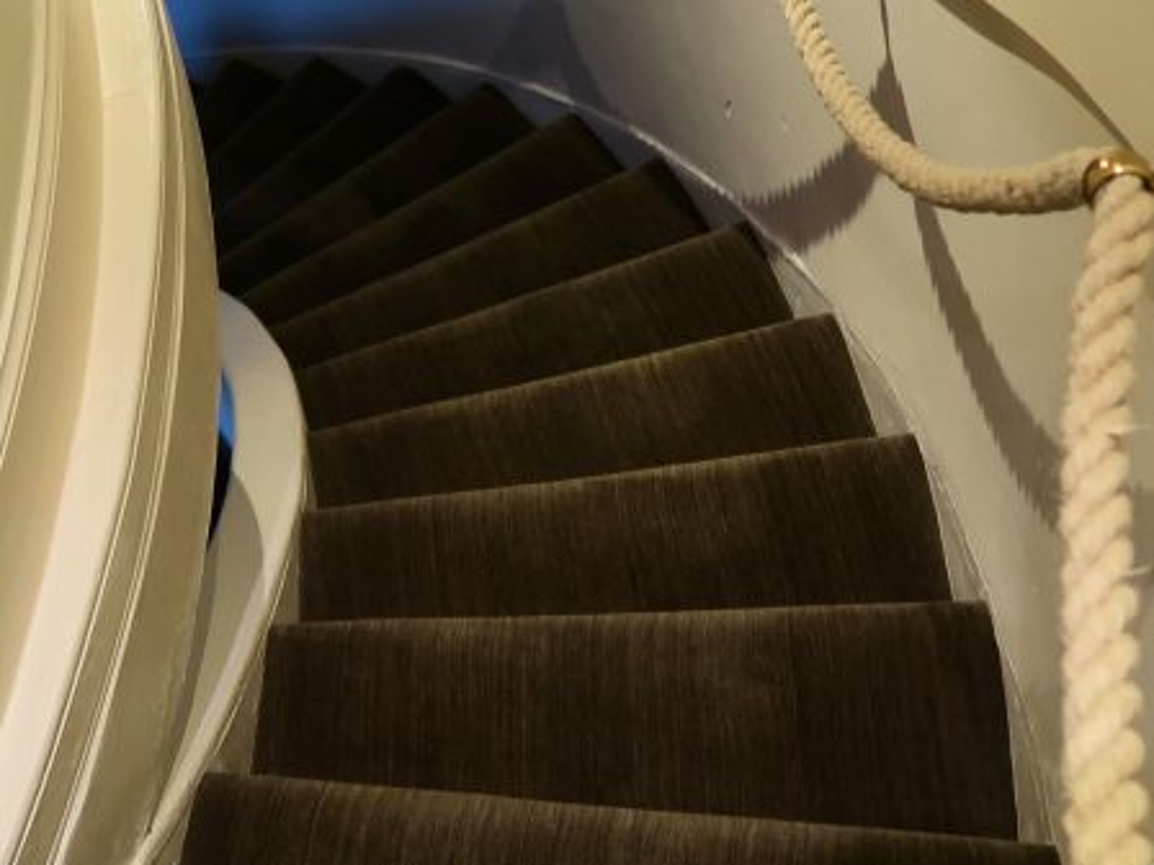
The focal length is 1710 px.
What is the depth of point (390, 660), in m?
1.50
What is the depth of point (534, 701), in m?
1.46
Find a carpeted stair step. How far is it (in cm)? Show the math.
Position in the image: (660, 711)
Opposite edges: (264, 696), (1005, 727)
Span in pixels = √((1005 − 264)² + (727 − 696)²) = 742 px
Real span ≈ 62.8 cm
Distance = focal length × real span ÷ span in pixels = 1710 × 62.8 ÷ 742 = 144.7 cm
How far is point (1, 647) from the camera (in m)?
1.20
